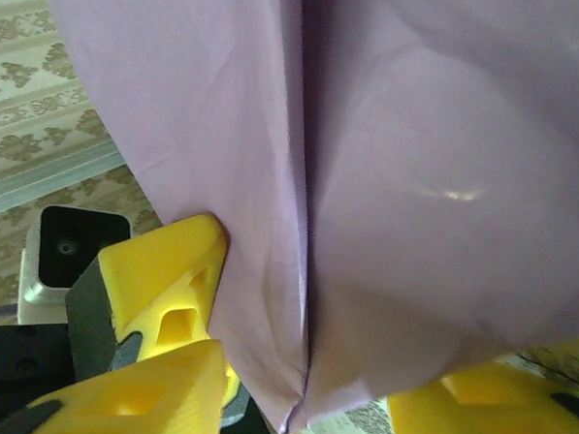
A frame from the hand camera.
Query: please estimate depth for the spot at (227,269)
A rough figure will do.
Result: That's 12 centimeters.
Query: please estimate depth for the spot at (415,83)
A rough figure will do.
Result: That's 6 centimeters.
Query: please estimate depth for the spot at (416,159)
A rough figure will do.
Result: That's 7 centimeters.
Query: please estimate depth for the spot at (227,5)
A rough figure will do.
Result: That's 8 centimeters.
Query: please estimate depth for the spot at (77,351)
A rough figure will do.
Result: That's 12 centimeters.
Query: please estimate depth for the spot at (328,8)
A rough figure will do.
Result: That's 7 centimeters.
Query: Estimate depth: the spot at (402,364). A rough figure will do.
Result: Somewhere near 8 centimeters.
